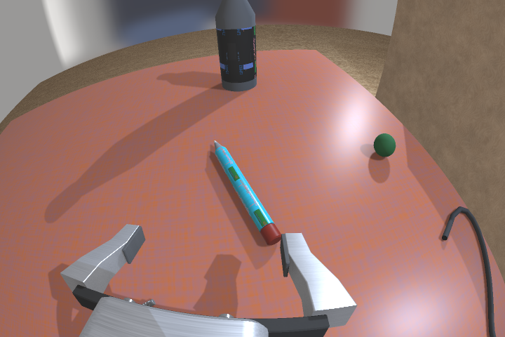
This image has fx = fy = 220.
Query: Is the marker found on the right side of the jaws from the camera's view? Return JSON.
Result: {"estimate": true}
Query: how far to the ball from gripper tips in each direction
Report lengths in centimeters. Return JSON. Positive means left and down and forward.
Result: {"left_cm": -16.3, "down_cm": -2.7, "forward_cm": 10.9}
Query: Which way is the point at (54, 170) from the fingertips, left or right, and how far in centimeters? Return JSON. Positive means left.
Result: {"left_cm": 25.9}
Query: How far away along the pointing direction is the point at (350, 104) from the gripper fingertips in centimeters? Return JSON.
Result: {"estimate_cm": 22.1}
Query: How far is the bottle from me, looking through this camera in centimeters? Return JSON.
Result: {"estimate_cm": 26.7}
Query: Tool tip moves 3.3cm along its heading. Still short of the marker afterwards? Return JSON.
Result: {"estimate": true}
